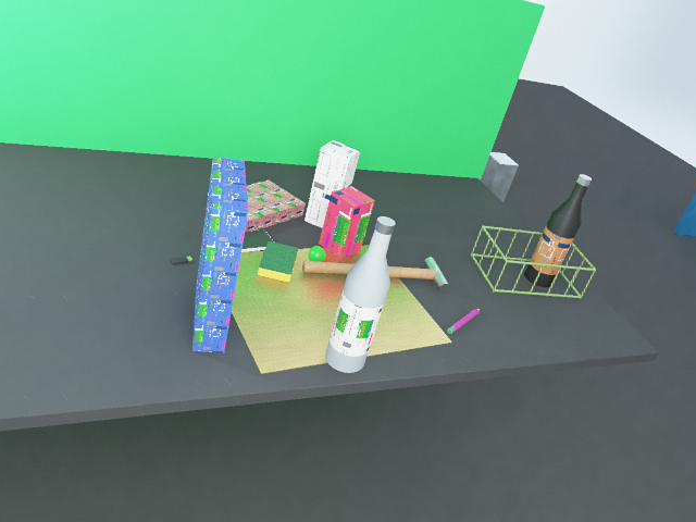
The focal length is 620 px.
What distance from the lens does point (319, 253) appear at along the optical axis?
139.8 cm

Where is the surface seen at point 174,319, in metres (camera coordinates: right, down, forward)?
(-0.316, 0.106, 1.160)

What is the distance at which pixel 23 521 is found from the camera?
143.5cm

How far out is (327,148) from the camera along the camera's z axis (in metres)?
1.482

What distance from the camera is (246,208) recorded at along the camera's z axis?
0.972 metres

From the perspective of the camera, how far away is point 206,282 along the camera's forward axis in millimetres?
1021

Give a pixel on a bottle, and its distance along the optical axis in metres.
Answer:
[361,303], 1.057 metres

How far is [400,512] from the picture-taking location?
5.450 ft

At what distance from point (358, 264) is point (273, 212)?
0.510 metres

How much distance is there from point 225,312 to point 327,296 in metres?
0.311

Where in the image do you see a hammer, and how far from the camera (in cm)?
(394, 271), 143.2 cm

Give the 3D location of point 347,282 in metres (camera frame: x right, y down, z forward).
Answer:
(-0.001, 0.036, 1.065)

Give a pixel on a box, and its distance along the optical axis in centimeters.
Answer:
(331,178), 150.1 centimeters

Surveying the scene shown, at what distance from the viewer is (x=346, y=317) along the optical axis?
3.548 feet

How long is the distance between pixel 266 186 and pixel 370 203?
0.321 metres

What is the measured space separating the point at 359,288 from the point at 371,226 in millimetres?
612

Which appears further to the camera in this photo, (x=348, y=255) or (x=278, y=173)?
(x=278, y=173)

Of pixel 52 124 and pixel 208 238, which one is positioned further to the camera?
pixel 52 124

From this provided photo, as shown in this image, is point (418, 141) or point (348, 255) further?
point (418, 141)

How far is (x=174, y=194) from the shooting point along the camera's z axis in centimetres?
154.3
